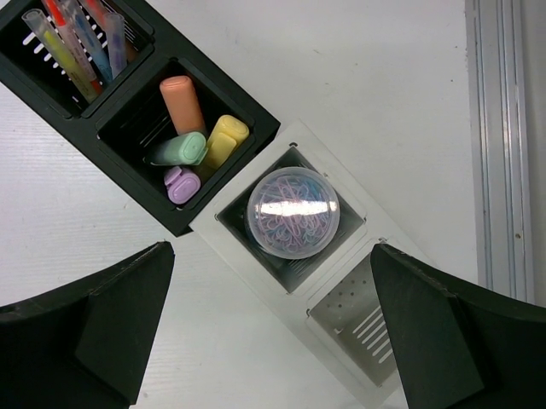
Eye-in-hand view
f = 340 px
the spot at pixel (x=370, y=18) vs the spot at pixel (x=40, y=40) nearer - the spot at pixel (x=40, y=40)
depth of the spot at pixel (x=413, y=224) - 373 millimeters
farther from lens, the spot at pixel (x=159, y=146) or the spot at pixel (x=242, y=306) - the spot at pixel (x=242, y=306)
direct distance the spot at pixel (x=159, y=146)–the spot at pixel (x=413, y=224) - 278 millimeters
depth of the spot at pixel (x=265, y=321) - 356 millimeters
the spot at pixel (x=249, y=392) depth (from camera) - 353 millimeters
